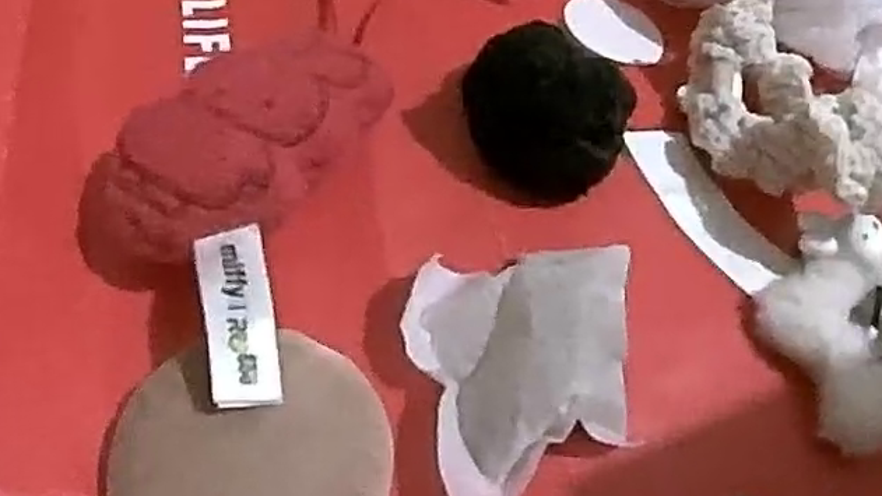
Operator: Which thirds line would the small tag at (235, 273) have to cross the centre of the frame to reach: left or right?
Robot: Right
Operator: Which way, left or right in the image, would the small tag at (235, 273) be shoved if the black ball were pushed straight into it?
Robot: Left
